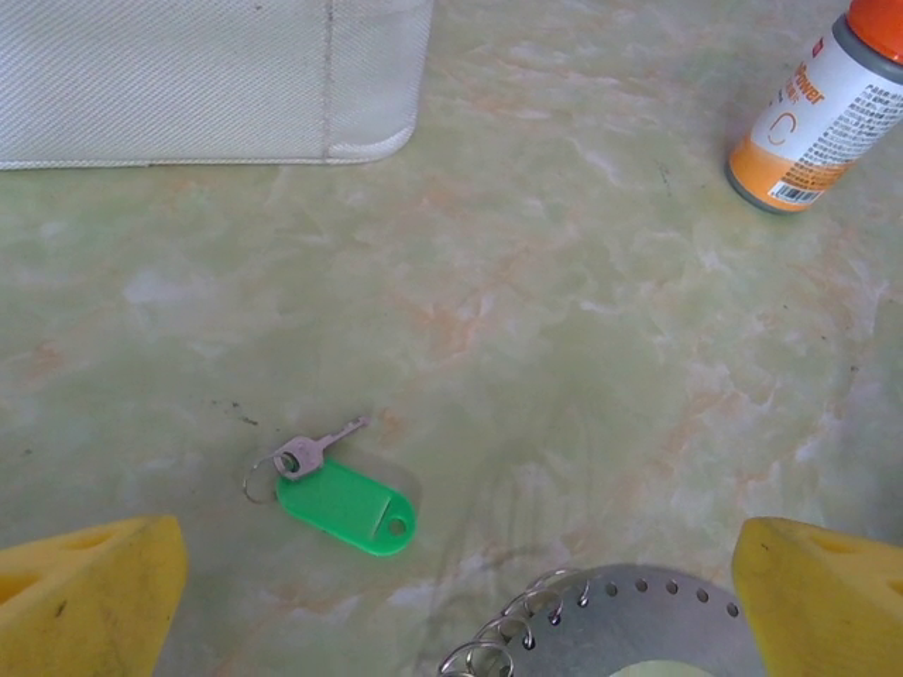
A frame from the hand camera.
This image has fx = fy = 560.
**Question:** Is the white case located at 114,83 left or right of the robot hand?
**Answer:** Left

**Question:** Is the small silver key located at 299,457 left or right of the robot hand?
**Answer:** Left

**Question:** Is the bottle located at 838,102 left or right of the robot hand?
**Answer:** Right

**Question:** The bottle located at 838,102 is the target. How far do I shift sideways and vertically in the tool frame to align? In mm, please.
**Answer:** Right 175 mm; up 44 mm

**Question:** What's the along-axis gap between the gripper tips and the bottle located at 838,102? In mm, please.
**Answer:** 212 mm

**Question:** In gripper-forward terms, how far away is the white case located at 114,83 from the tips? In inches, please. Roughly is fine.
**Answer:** 6 in

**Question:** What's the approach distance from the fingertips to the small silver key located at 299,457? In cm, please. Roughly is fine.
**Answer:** 7 cm

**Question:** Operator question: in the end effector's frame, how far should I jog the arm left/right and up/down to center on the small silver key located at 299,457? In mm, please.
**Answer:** Left 54 mm; down 54 mm

